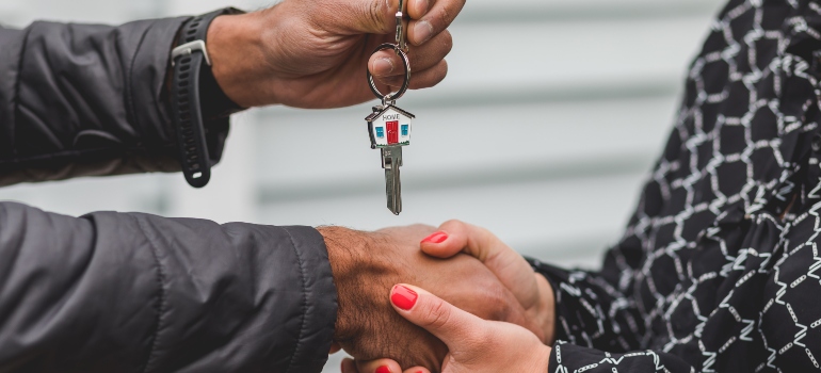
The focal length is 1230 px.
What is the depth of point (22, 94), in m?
0.645
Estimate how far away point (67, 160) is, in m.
0.658
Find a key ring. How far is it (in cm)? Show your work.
Location: (404, 83)
Opposite edges: (387, 103), (397, 45)
Apparent size = √((397 - 387)² + (103 - 45)²) = 59 px
Physical size ≈ 2.8 cm
Depth = focal length · physical size / apparent size = 1230 · 2.8 / 59 = 58.4 cm
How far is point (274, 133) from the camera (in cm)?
91.4
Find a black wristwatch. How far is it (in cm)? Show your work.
Location: (196, 97)
Opposite edges: (194, 187), (198, 16)
Apparent size = √((198 - 194)² + (187 - 16)²) = 171 px
Physical size ≈ 9.0 cm
Depth = focal length · physical size / apparent size = 1230 · 9.0 / 171 = 64.7 cm
